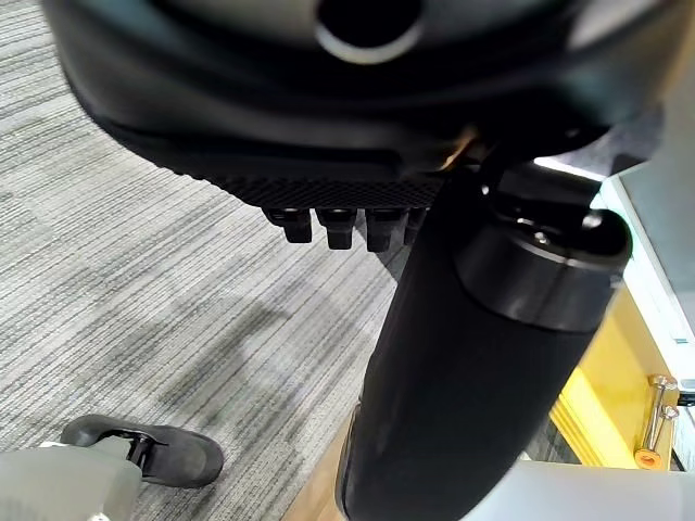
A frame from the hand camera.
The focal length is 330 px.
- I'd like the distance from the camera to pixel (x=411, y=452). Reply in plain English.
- The range from the camera to pixel (x=411, y=452) is 0.075 meters.
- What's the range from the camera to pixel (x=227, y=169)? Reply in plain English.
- Pixel (x=227, y=169) lies at roughly 0.063 meters from the camera.
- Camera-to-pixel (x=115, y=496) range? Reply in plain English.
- Relative to the camera, pixel (x=115, y=496) sits at a depth of 0.244 meters.
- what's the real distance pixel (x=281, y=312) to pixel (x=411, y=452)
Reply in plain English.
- Measured in 3D, the distance from pixel (x=281, y=312) to pixel (x=411, y=452) is 0.517 meters.
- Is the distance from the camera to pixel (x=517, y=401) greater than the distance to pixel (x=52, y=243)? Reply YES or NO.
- NO
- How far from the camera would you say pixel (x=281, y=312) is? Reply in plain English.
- The camera is separated from pixel (x=281, y=312) by 0.569 meters.
